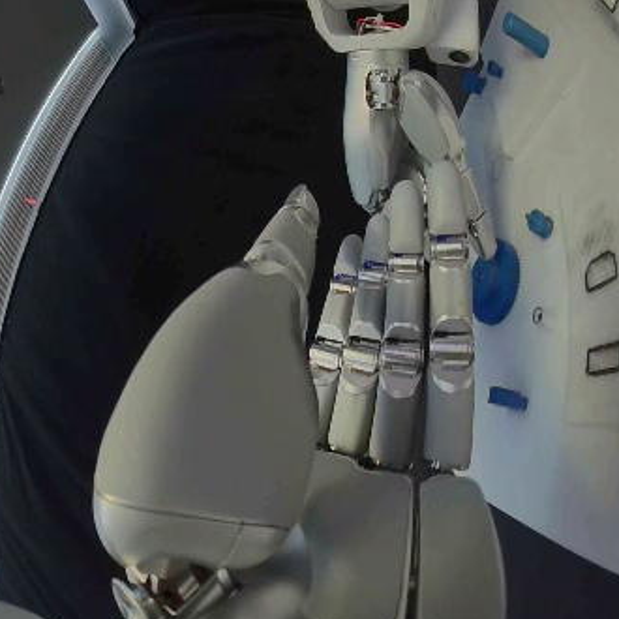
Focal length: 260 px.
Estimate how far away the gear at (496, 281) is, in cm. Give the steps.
Physical size: about 4.8 cm
Edges: (496, 254), (496, 323)
Size in the image = 323 - 254 = 69 px
Distance = focal length * physical size / size in the image = 260 * 4.8 / 69 = 18.1 cm
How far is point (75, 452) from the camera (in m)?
0.624
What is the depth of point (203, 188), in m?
0.709
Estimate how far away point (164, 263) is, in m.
0.684
